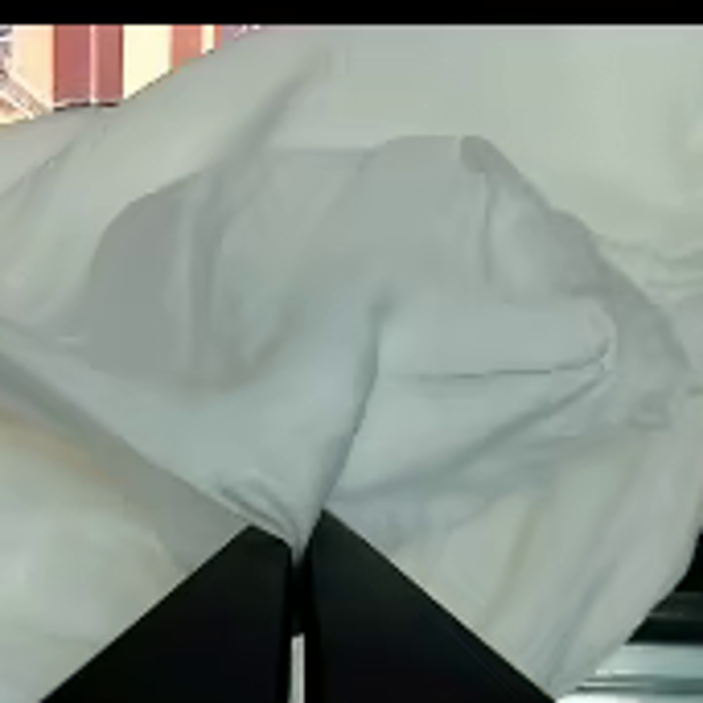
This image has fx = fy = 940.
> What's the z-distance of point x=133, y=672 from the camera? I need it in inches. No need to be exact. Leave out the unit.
4
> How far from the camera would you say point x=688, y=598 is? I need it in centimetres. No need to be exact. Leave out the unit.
40
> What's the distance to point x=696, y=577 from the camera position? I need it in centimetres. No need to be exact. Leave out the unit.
40
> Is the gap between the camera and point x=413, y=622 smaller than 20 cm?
Yes
